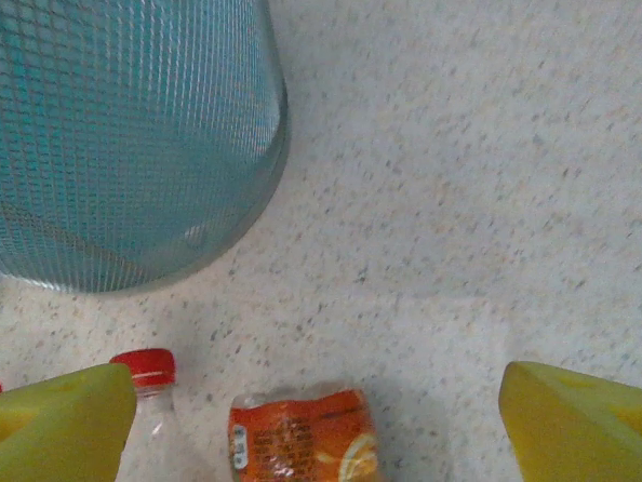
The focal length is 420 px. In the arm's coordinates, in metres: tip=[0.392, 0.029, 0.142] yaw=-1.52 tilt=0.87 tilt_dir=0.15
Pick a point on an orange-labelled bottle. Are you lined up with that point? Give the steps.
Orange-labelled bottle: at (303, 439)
Going straight down, the gripper lands at: (337, 395)
Offset right in the picture ~ -0.012 m
Offset up in the picture ~ -0.014 m
Picture right, in the arm's axes = (cos(yaw), sin(yaw)) = (cos(-1.52), sin(-1.52)) = (0.051, -0.999)
Picture up, in the arm's axes = (-sin(yaw), cos(yaw)) = (0.999, 0.051)
Move = offset right * picture right + offset up * picture up = -0.012 * (0.051, -0.999) + (-0.014) * (0.999, 0.051) = (-0.015, 0.011) m
Goal = tip + move = (0.392, 0.029) + (-0.015, 0.011) = (0.377, 0.040) m
Length of the move = sqrt((-0.015)**2 + 0.011**2) = 0.019 m
Lined up (within 0.02 m)? 0.019 < 0.02, so yes
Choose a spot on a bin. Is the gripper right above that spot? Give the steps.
Bin: at (115, 125)
Going straight down, the gripper lands at: (337, 395)
Offset right in the picture ~ -0.061 m
Offset up in the picture ~ 0.075 m
Picture right, in the arm's axes = (cos(yaw), sin(yaw)) = (cos(-1.52), sin(-1.52)) = (0.051, -0.999)
Picture up, in the arm's axes = (-sin(yaw), cos(yaw)) = (0.999, 0.051)
Move = offset right * picture right + offset up * picture up = -0.061 * (0.051, -0.999) + 0.075 * (0.999, 0.051) = (0.072, 0.065) m
Goal = tip + move = (0.392, 0.029) + (0.072, 0.065) = (0.464, 0.094) m
Length of the move = sqrt(0.072**2 + 0.065**2) = 0.097 m
Lined up (within 0.02 m)? 0.097 >= 0.02, so no
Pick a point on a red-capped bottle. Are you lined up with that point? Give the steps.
Red-capped bottle: at (147, 378)
Going straight down, the gripper lands at: (337, 395)
Offset right in the picture ~ -0.086 m
Offset up in the picture ~ 0.007 m
Picture right, in the arm's axes = (cos(yaw), sin(yaw)) = (cos(-1.52), sin(-1.52)) = (0.051, -0.999)
Picture up, in the arm's axes = (-sin(yaw), cos(yaw)) = (0.999, 0.051)
Move = offset right * picture right + offset up * picture up = -0.086 * (0.051, -0.999) + 0.007 * (0.999, 0.051) = (0.003, 0.086) m
Goal = tip + move = (0.392, 0.029) + (0.003, 0.086) = (0.395, 0.115) m
Length of the move = sqrt(0.003**2 + 0.086**2) = 0.086 m
Lined up (within 0.02 m)? 0.086 >= 0.02, so no
